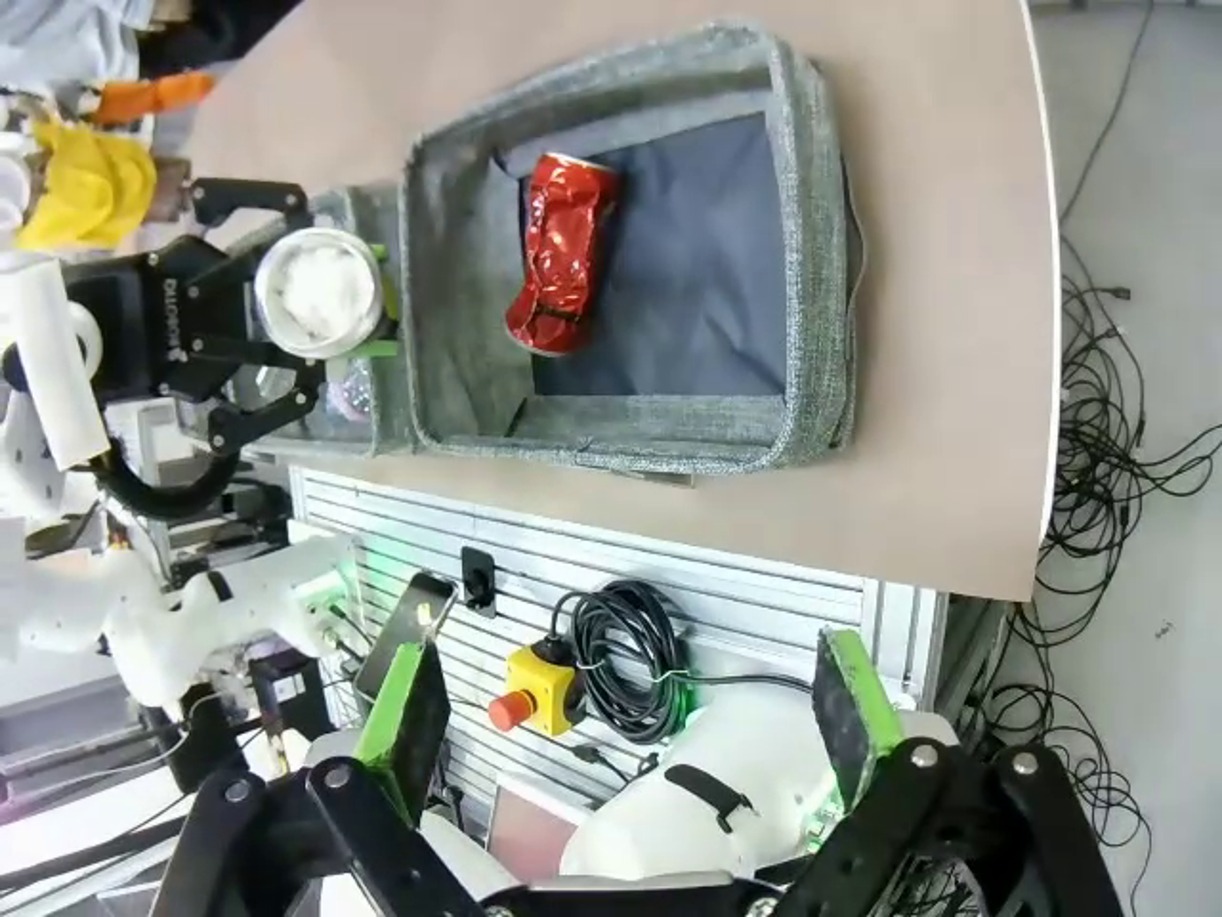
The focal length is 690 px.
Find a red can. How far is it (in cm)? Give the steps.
Location: (558, 255)
Edges: (524, 248), (598, 265)
Size in pixels = sqrt((598 - 524)**2 + (265 - 248)**2) = 76 px
Real size ~ 4.9 cm
Distance = focal length * real size / size in pixels = 690 * 4.9 / 76 = 44.5 cm
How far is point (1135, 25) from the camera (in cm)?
72.4
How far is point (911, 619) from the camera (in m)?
0.487
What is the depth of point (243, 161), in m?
0.808
